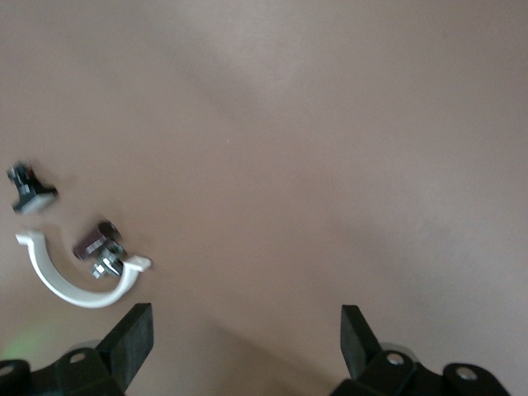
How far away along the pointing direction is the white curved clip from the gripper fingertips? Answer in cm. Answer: 29.6 centimeters.
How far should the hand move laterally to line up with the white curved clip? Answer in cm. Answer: 32.9 centimeters to the left.
